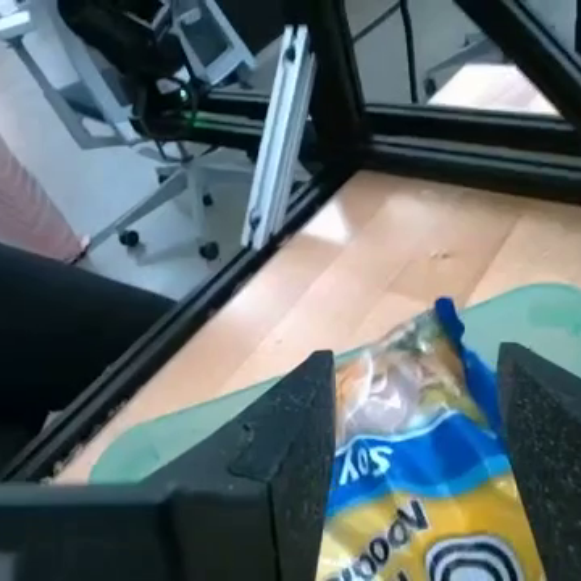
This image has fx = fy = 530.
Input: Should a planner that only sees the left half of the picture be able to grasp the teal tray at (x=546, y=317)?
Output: No
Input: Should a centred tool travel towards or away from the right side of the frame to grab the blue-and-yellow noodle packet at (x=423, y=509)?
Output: Towards
